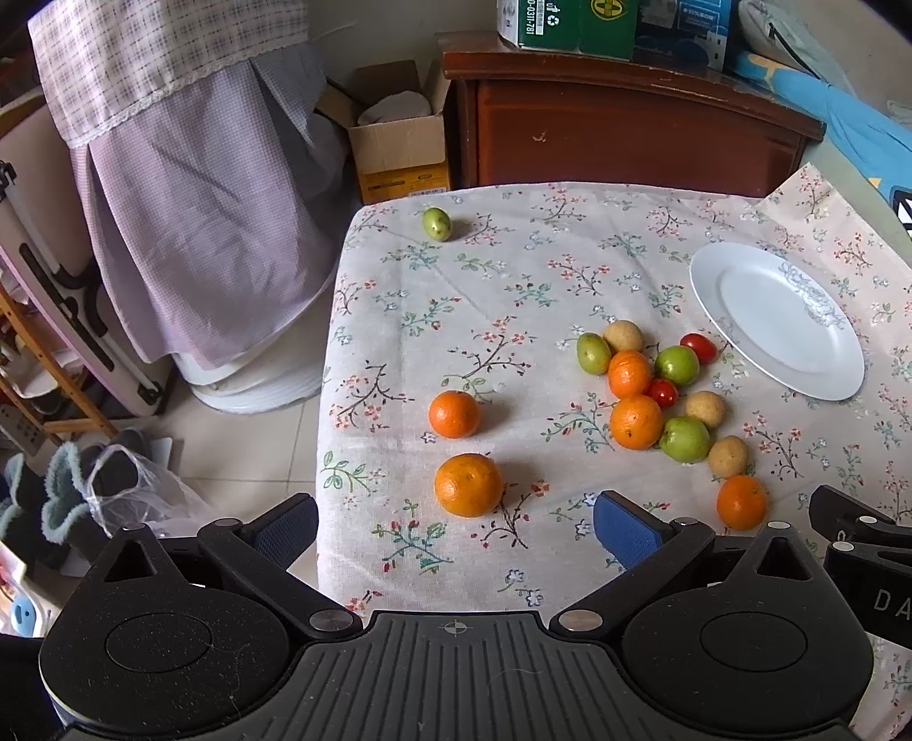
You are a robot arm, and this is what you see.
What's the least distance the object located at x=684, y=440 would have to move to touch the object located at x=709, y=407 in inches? 0.4
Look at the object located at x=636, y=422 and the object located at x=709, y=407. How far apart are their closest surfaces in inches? 1.2
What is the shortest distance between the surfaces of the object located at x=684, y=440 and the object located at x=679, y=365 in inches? 1.5
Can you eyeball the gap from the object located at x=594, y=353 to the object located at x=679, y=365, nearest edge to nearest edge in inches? 1.4
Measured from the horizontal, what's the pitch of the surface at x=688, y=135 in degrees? 87
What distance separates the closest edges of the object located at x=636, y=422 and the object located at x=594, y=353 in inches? 1.4
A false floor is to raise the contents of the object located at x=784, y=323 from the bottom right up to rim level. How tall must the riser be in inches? 0.4
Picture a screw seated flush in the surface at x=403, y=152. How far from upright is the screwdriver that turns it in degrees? 84
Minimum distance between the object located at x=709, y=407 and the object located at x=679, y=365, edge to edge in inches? 0.5
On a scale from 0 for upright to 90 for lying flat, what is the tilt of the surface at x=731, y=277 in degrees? 84
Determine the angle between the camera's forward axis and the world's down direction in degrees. 40
